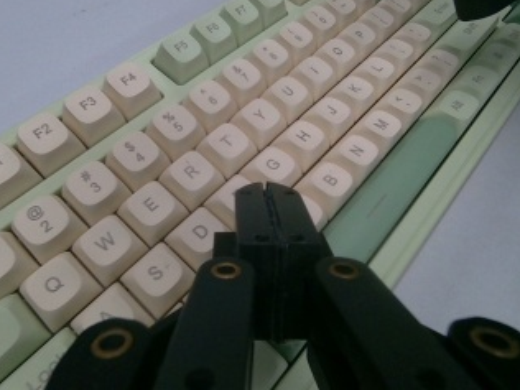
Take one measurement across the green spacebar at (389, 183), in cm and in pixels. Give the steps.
Real size ~ 1.7 cm
Opposite edges: (374, 172), (412, 200)
Size in pixels = sqrt((412 - 374)**2 + (200 - 172)**2) = 47 px
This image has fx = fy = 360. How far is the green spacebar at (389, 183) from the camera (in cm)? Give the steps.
Depth = focal length * real size / size in pixels = 360 * 1.7 / 47 = 13.0 cm
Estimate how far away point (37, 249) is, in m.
0.110
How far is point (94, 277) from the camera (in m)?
0.112
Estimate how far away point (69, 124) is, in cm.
13.2
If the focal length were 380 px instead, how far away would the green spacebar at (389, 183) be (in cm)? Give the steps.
Depth = focal length * real size / size in pixels = 380 * 1.7 / 47 = 13.7 cm
